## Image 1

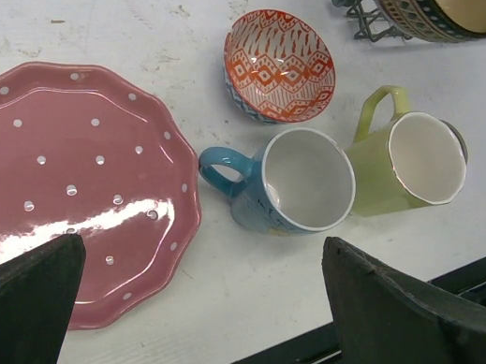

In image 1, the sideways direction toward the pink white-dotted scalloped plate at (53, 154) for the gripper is left.
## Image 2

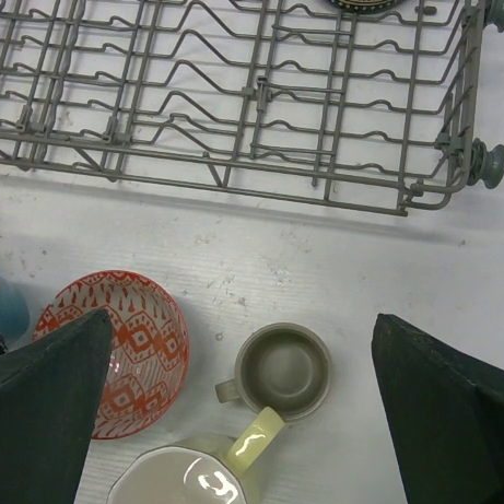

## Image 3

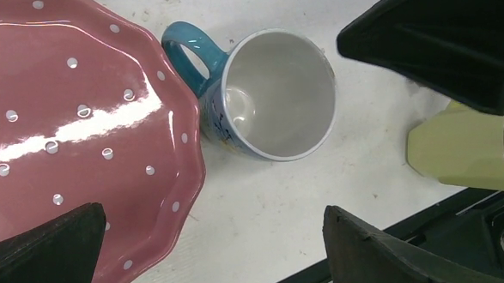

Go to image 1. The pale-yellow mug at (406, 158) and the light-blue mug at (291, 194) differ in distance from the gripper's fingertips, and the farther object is the pale-yellow mug.
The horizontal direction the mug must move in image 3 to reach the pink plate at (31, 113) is left.
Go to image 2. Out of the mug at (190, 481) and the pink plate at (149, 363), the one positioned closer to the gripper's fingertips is the mug.
